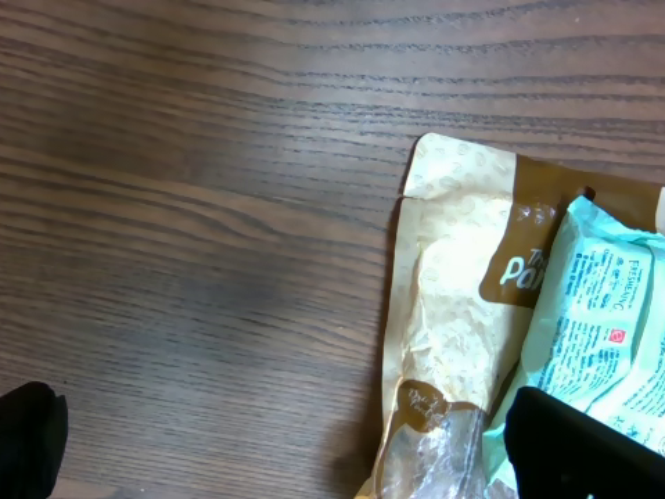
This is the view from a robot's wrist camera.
How far laterally do the gripper fingers have to travel to be aligned with the tan snack bag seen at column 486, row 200? Don't use digits. Answer: Eighty-nine millimetres to the right.
Tell me the gap between the fingertips and the pale green packet. Don't use digits. Answer: One hundred fifty-eight millimetres.
Compute the distance along the gripper's forward axis from the finger tips to the tan snack bag. Don't use digits. Answer: One hundred seven millimetres.
